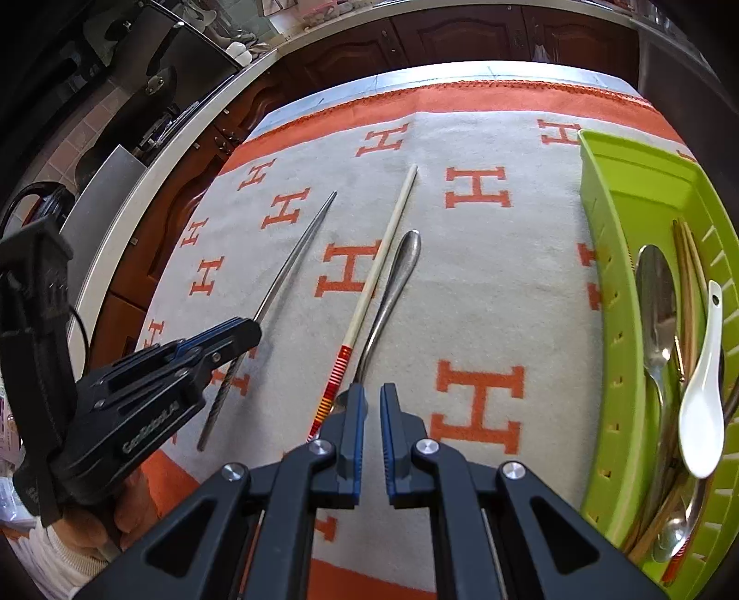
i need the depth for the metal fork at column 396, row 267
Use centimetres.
~17.4 centimetres

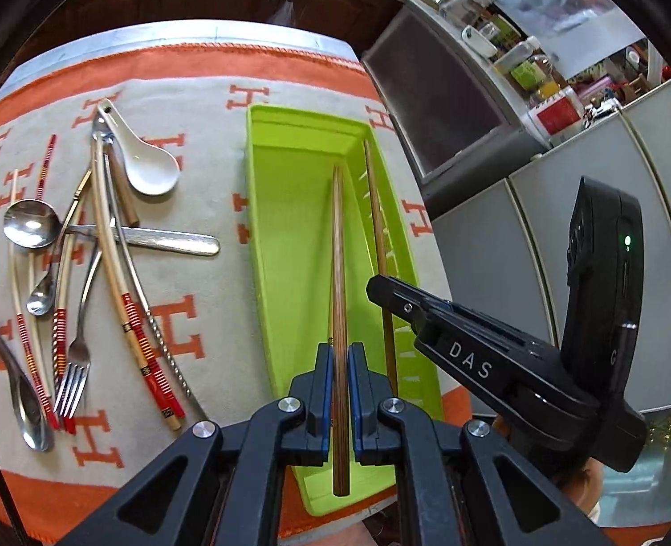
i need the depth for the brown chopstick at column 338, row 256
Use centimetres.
~15.2 centimetres

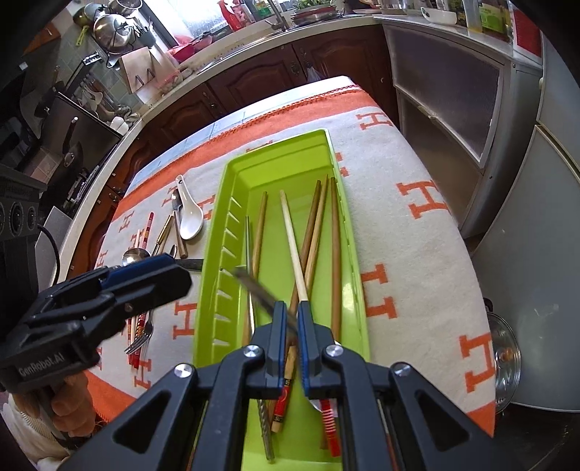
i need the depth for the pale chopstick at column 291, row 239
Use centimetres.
~19.4 centimetres

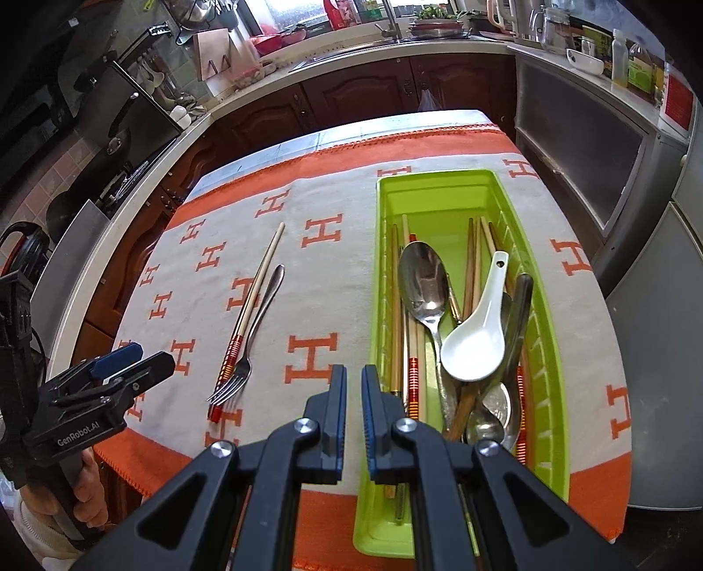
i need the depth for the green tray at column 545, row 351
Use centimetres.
~13.7 centimetres

